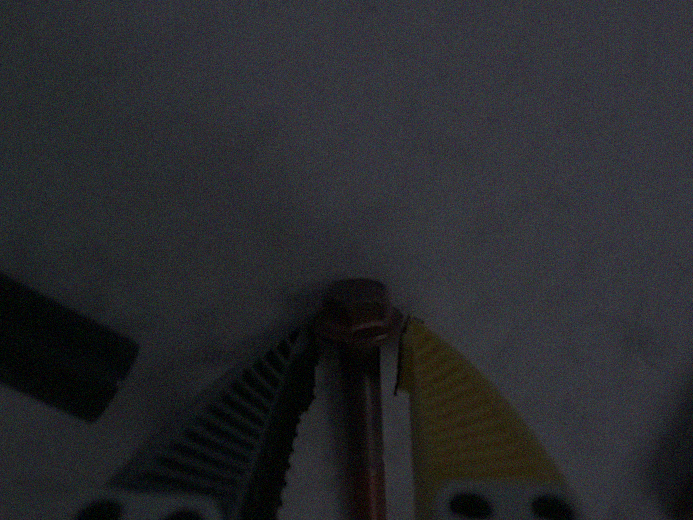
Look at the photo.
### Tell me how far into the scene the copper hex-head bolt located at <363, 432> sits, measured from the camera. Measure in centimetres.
Around 11.5 centimetres.

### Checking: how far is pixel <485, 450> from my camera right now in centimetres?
Depth: 8.4 centimetres.

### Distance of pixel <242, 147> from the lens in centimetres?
Roughly 9.9 centimetres.

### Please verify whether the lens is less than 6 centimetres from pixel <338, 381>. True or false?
false

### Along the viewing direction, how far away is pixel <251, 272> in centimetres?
Around 10.6 centimetres.

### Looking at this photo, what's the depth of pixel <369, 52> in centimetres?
10.0 centimetres.

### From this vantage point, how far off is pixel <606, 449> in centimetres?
About 14.1 centimetres.

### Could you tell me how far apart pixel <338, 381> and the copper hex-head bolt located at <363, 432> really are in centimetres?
I'd say 1.3 centimetres.

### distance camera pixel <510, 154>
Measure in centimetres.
Estimated at 11.2 centimetres.

